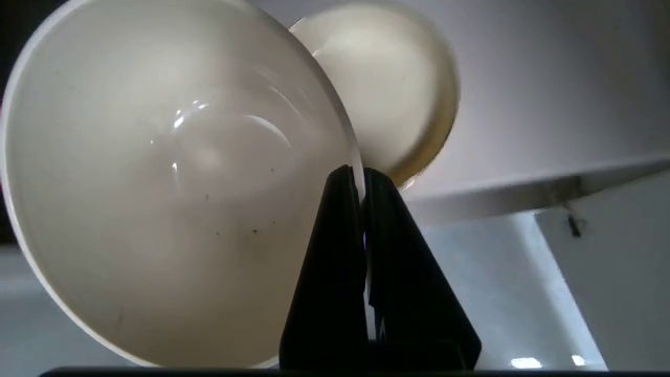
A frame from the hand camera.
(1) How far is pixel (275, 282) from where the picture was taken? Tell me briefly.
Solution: Approximately 177 mm.
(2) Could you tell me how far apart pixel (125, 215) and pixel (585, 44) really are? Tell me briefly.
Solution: Approximately 295 mm.
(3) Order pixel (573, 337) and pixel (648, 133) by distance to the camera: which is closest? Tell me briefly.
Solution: That's pixel (648, 133).
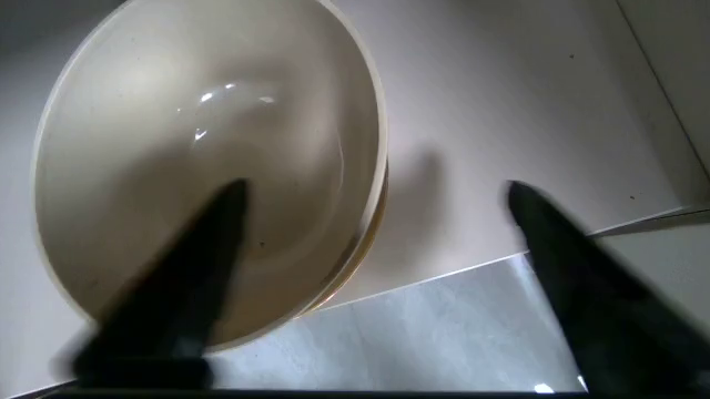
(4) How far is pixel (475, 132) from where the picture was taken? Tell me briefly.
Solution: Approximately 188 mm.
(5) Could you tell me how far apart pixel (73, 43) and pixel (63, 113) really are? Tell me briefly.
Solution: Approximately 161 mm.
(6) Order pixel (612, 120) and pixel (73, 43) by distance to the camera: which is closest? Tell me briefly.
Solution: That's pixel (612, 120).
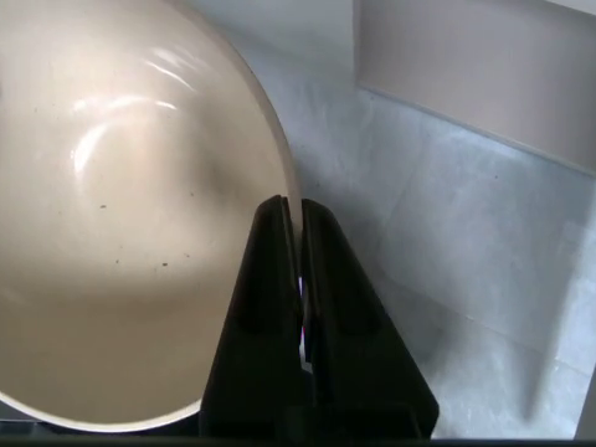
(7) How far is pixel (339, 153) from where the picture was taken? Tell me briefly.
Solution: Approximately 658 mm.
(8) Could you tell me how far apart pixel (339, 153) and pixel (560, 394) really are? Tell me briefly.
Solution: Approximately 480 mm.
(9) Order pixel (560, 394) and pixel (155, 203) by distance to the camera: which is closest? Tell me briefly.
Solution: That's pixel (155, 203).
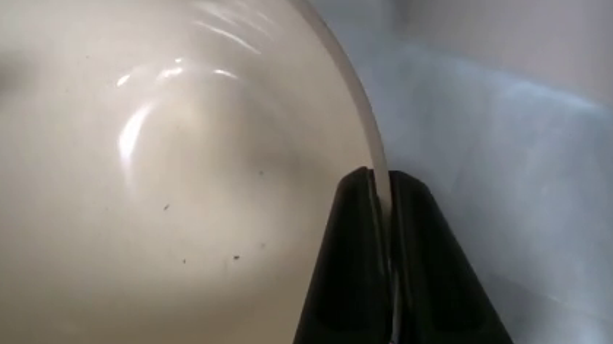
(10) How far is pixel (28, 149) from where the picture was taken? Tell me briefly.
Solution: Approximately 180 mm.
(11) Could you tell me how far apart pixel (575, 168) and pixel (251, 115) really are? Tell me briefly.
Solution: Approximately 521 mm.
